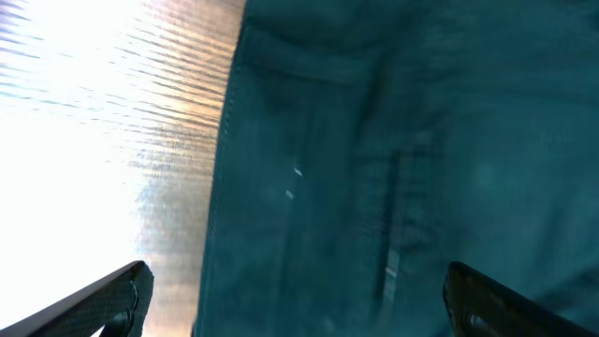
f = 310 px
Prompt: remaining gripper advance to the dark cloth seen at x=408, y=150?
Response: Something like 6.5 centimetres.

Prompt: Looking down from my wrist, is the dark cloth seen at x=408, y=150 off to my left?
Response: No.

